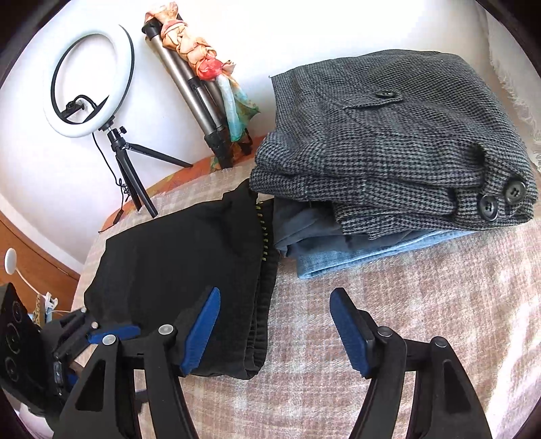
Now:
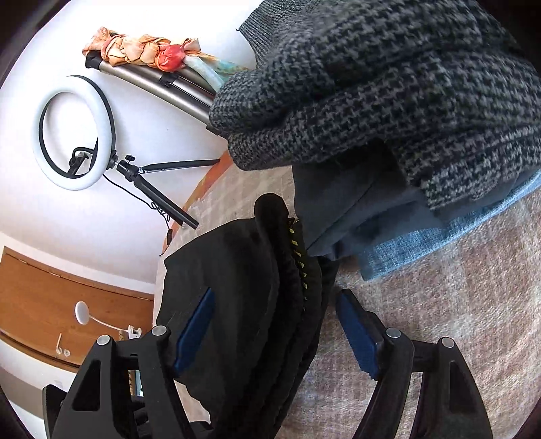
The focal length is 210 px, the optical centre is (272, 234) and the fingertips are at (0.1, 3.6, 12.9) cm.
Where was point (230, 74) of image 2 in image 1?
[241, 104]
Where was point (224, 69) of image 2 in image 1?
[239, 98]
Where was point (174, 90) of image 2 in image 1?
[194, 94]
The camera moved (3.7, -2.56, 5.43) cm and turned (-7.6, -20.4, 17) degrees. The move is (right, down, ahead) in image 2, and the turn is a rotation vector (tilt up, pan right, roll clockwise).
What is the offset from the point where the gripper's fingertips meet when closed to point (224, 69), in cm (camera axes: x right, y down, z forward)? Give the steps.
Match in image 1: (239, 98)
Lens distortion: large, but it has little effect on this depth
With the camera's turn undone = (239, 98) rotated by (7.6, 20.4, -17) degrees = (268, 65)
Disparity in x = 268 - 224 = 44 px
Pixels from centre = 268 - 272 = -4 px
Depth = (focal length · move right - pixels from centre · move ahead) / disparity = (210 · 3.7 - (-4) · 5.43) / 44 = (777 - (-21.72)) / 44 = 798.72 / 44 = 18.2 cm
Right of the camera ≈ -5.6 cm
Down from the camera ≈ -19.0 cm
From the fingertips = (right, down, depth) - fingertips = (-5.6, -19.0, 18.2) - (0.1, 3.6, 12.9) = (-5.7, -22.6, 5.3) cm
If I closed now, would that point be between the fingertips? no
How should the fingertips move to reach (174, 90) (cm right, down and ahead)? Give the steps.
Match in image 1: (194, 94)
Lens distortion: large, but it has little effect on this depth
With the camera's turn undone = (194, 94) rotated by (7.6, 20.4, -17) degrees = (227, 86)
Disparity in x = 227 - 174 = 53 px
Pixels from centre = 227 - 272 = -45 px
Depth = (focal length · move right - pixels from centre · move ahead) / disparity = (210 · 3.7 - (-45) · 5.43) / 53 = (777 - (-244.35)) / 53 = 1021.35 / 53 = 19.3 cm
Right of the camera ≈ -12.2 cm
Down from the camera ≈ -17.8 cm
From the fingertips = (right, down, depth) - fingertips = (-12.2, -17.8, 19.3) - (0.1, 3.6, 12.9) = (-12.3, -21.4, 6.4) cm
If I closed now, would that point be between the fingertips? no
